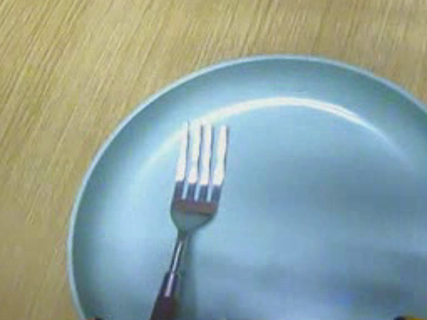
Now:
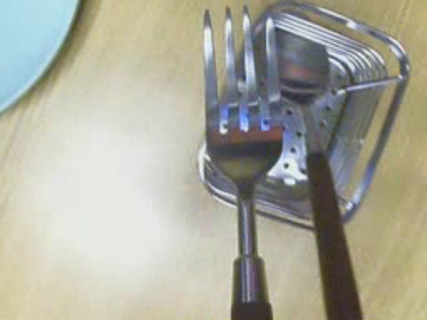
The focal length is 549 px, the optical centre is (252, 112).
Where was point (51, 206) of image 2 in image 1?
out of view
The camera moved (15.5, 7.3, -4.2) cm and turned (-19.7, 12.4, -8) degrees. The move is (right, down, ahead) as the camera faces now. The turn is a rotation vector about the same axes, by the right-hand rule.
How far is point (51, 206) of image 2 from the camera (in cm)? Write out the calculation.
Match in image 1: out of view, so can't triangulate
Depth by eye ≈ 32.3 cm
